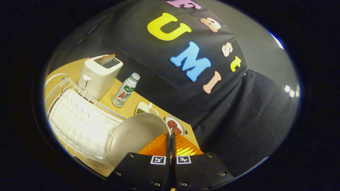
The scene depth at the white toaster located at (x=99, y=76) is 200 millimetres.
Of the small bottle located at (x=125, y=91) and the wooden table located at (x=132, y=102), the more remote from the camera is the wooden table.
Between the point at (x=234, y=111) and the point at (x=155, y=38), the one closer to the camera is the point at (x=155, y=38).
From the small bottle located at (x=125, y=91) to the white toaster located at (x=99, y=76) it is 128 millimetres.
The front-to-back separation from the point at (x=161, y=147) back to the point at (x=197, y=131) is 1010 millimetres.
Looking at the point at (x=196, y=80) and the point at (x=112, y=81), the one further back is the point at (x=196, y=80).
